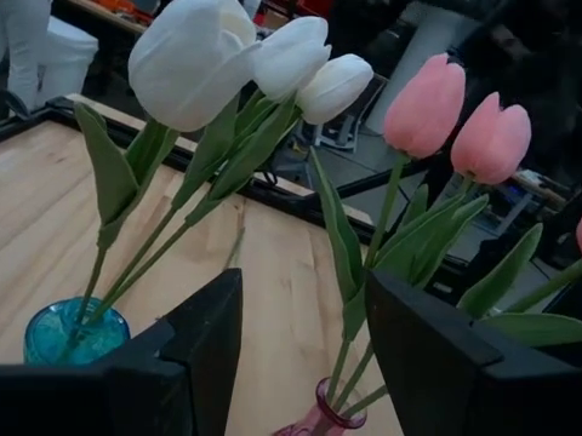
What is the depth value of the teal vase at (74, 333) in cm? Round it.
about 26 cm
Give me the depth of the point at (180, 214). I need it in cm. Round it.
about 62 cm
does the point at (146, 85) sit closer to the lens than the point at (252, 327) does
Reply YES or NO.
YES
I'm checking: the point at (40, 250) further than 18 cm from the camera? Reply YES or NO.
YES
